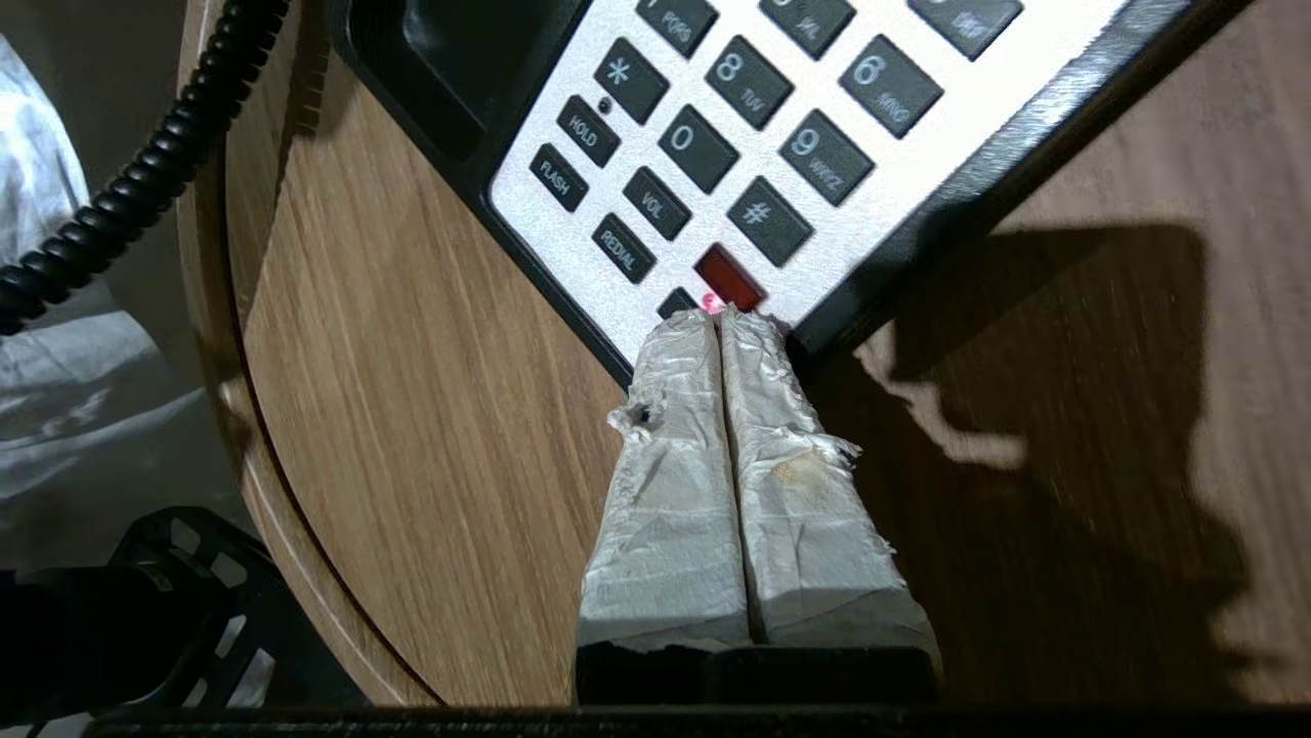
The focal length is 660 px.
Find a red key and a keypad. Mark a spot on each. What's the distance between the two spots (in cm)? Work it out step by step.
Red key: at (730, 280), depth ≈ 13.4 cm
Keypad: at (737, 144), depth ≈ 12.8 cm
Offset in the image plane ≈ 2.6 cm
Depth offset = 13.4 - 12.8 = 0.6 cm
Straight-line distance = √(offset in the image plane² + depth offset²) = √(2.6² + 0.6²) = 2.7 cm
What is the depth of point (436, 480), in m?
0.22
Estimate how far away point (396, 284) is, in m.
0.22
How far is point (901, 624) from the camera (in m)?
0.07
